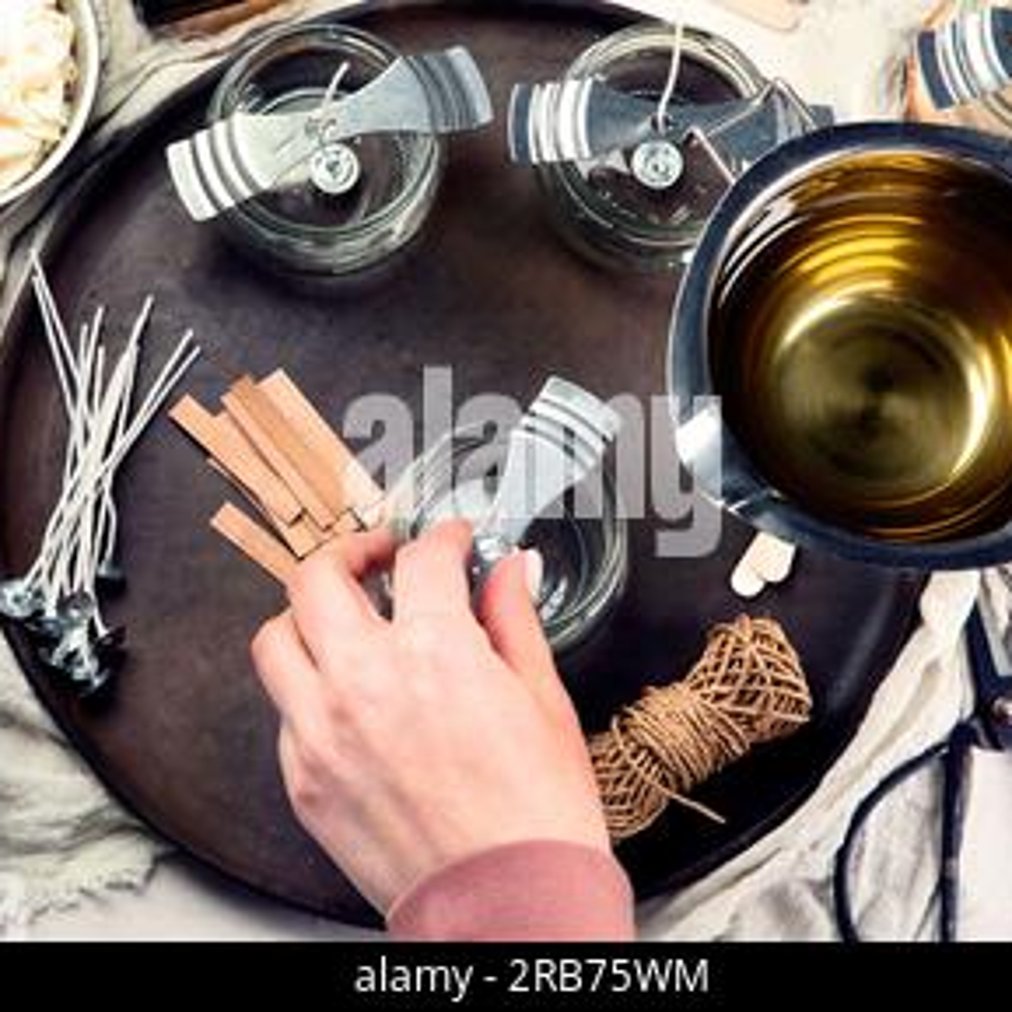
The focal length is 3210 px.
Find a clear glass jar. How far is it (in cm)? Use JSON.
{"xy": [379, 159], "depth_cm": 110.7}
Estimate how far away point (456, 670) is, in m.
0.977
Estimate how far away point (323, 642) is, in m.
0.986
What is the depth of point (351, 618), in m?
0.986
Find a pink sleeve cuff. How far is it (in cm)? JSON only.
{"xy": [520, 898], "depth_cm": 95.4}
